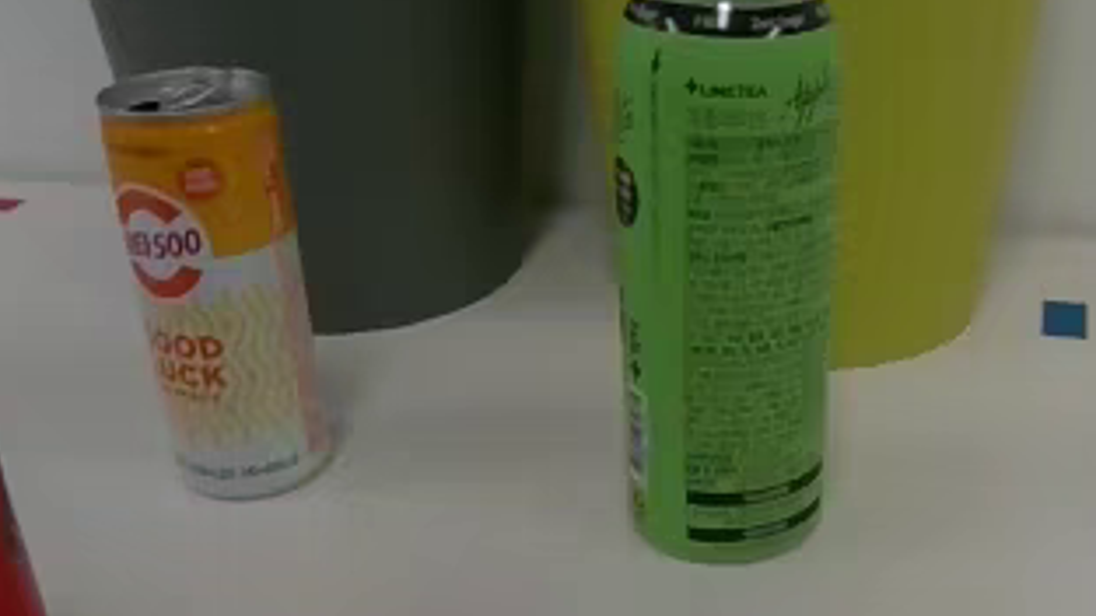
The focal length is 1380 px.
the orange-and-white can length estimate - 140 millimetres
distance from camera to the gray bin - 502 millimetres
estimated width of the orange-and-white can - 50 millimetres
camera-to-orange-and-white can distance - 427 millimetres
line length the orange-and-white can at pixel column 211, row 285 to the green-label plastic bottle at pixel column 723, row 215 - 168 millimetres
